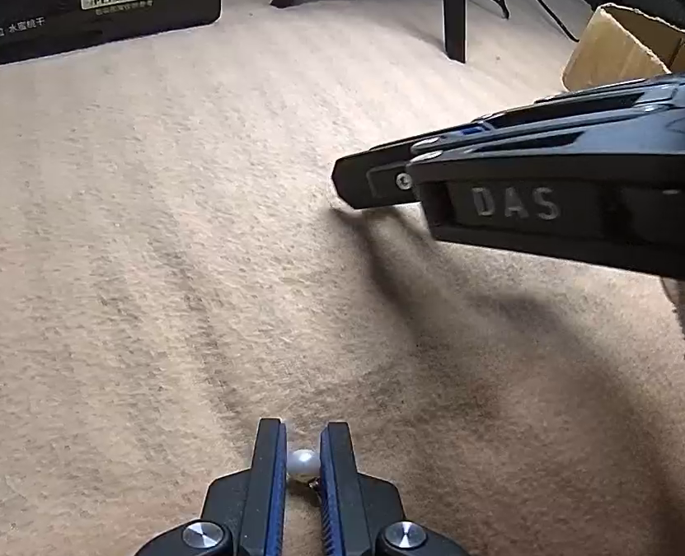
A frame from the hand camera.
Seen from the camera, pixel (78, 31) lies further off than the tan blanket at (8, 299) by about ninety-three millimetres.
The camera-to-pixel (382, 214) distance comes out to one hundred eighty-two millimetres.
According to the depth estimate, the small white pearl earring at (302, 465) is one hundred fifteen millimetres from the camera.
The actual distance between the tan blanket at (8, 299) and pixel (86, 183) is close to fifty-five millimetres.
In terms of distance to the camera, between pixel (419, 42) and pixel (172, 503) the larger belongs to pixel (419, 42).
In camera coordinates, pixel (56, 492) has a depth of one hundred one millimetres.
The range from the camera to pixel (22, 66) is two hundred nine millimetres.
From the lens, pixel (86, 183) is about one hundred sixty-five millimetres away.
